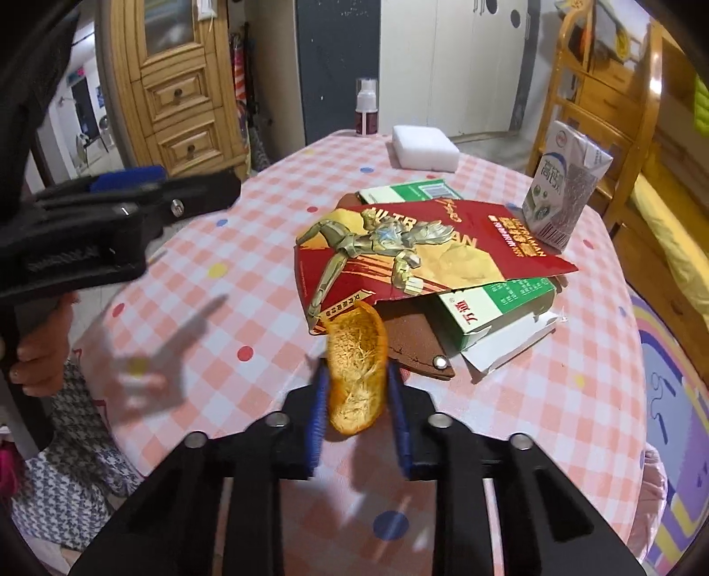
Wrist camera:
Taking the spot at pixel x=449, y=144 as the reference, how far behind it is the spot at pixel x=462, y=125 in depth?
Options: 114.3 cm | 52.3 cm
114.3 cm
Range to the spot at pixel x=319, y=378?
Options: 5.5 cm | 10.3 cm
10.3 cm
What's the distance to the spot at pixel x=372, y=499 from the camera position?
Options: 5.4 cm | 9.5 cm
9.5 cm
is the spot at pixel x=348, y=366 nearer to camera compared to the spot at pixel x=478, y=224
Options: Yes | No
Yes
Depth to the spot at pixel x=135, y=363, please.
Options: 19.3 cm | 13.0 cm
13.0 cm
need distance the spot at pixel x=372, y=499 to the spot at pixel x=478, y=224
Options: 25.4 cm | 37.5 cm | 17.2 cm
17.2 cm
